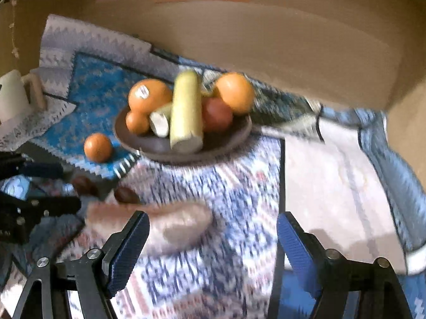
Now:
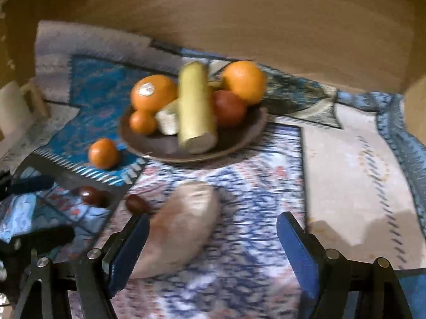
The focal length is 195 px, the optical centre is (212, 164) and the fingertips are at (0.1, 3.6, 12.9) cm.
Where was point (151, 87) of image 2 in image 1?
[147, 90]
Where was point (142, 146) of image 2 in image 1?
[134, 143]
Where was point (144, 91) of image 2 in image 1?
[140, 93]
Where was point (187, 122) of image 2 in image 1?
[178, 125]
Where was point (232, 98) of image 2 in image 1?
[222, 107]
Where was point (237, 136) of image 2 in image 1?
[223, 141]
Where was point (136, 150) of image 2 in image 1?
[129, 147]
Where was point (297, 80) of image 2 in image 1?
[284, 95]
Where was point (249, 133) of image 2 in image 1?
[235, 139]
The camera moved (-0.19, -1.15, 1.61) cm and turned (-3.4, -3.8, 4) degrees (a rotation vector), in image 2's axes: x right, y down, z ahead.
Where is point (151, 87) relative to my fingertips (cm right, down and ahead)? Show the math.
In image 1: (147, 90)
Lens distortion: too large to triangulate
Depth by eye ≈ 22.3 cm
Right of the camera ≈ -7.7 cm
Down from the camera ≈ -9.8 cm
Offset = (right, down, depth) − fingertips = (-7.7, -9.8, 22.3) − (0.1, 3.6, 12.9) = (-7.8, -13.4, 9.4) cm
Between the fingers? no
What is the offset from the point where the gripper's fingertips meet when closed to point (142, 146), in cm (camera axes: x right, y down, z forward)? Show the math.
In image 1: (134, 143)
Lens distortion: small
Without the rotation = (134, 143) rotated by (3.4, 3.8, -4) degrees = (146, 137)
Parallax in y = 137 − 146 = -9 px, too small to triangulate
Depth by eye ≈ 20.8 cm
Right of the camera ≈ -7.9 cm
Down from the camera ≈ -2.1 cm
Offset = (right, down, depth) − fingertips = (-7.9, -2.1, 20.8) − (0.1, 3.6, 12.9) = (-8.0, -5.7, 7.9) cm
Between the fingers? no
